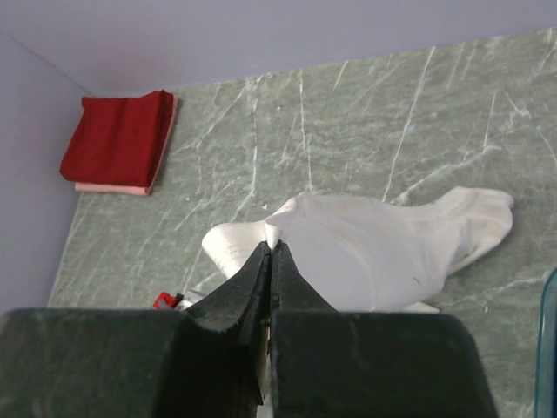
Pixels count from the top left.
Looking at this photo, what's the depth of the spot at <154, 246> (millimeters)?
681
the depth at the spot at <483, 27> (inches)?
20.8
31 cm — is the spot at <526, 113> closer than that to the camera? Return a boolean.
false
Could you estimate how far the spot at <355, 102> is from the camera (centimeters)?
60.2
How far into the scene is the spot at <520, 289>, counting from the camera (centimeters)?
42.8
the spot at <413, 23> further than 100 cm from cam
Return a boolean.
false
